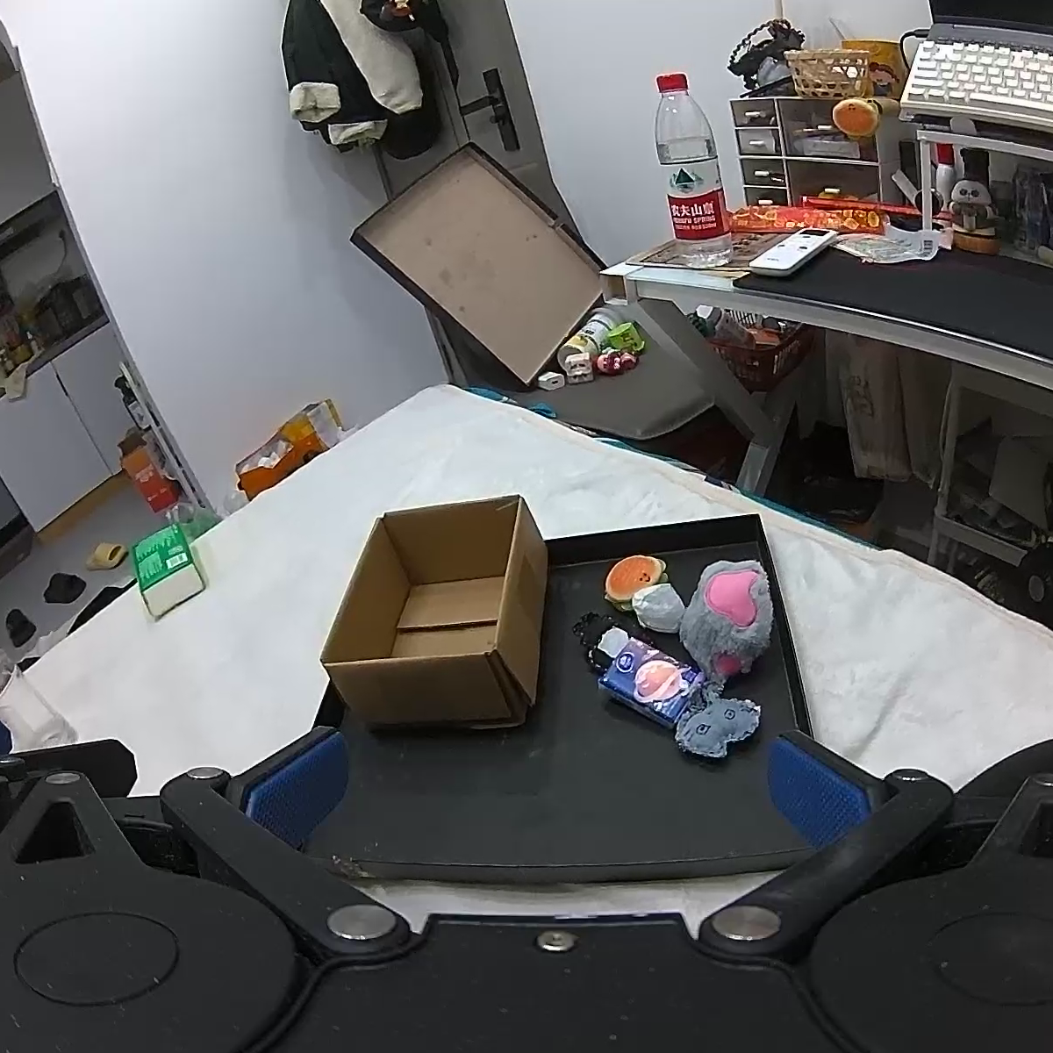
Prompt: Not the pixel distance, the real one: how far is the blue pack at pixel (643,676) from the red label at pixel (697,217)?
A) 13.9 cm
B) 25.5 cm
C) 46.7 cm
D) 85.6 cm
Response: C)

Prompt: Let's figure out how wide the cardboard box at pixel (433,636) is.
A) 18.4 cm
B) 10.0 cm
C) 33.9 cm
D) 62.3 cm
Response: A)

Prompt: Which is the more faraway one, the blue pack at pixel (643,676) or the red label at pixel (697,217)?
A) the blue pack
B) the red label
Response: B)

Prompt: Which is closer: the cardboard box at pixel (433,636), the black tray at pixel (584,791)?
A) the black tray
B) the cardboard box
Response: A)

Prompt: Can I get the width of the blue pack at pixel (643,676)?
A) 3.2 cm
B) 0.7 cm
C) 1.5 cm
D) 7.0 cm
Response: D)

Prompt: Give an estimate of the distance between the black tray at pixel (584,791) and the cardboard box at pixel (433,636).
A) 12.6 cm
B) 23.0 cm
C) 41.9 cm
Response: B)

